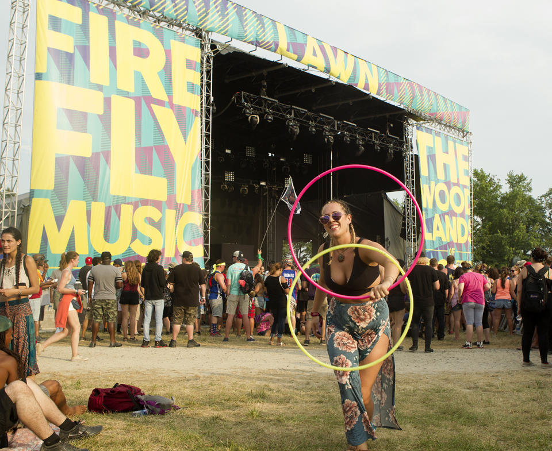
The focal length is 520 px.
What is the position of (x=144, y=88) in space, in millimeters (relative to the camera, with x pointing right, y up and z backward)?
(-3528, 3659, -13969)

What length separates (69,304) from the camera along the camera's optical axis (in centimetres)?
803

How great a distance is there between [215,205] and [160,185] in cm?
1173

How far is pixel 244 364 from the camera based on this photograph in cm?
813

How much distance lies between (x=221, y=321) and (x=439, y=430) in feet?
28.9

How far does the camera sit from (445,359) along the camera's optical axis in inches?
352

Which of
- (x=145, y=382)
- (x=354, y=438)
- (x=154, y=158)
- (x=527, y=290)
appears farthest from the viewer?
(x=154, y=158)

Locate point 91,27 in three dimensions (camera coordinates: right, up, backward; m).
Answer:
(-4.59, 4.92, -12.96)

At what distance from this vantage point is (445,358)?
357 inches

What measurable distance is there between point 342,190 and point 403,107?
697 centimetres

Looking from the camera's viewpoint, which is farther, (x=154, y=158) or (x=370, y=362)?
(x=154, y=158)

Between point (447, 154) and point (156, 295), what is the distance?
1819cm

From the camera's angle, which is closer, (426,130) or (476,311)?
(476,311)

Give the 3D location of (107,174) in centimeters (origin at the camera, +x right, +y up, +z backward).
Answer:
(-421, 126, -1304)

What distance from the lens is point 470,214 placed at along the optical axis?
25422mm

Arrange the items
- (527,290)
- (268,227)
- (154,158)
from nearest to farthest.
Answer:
1. (527,290)
2. (154,158)
3. (268,227)

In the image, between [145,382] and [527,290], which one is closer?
[145,382]

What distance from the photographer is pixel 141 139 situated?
13.8m

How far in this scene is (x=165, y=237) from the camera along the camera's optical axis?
13.9 metres

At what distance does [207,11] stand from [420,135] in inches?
468

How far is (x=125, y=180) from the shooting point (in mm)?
13344

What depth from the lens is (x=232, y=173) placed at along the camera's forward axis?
24.8 metres

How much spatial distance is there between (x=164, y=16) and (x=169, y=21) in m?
0.21
